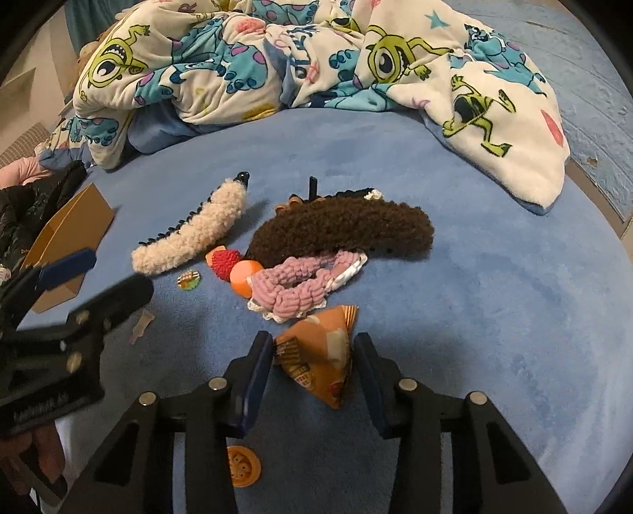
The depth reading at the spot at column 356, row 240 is 146 mm.
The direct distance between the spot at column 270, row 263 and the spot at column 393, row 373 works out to 109 mm.
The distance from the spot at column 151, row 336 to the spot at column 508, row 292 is 262 mm.
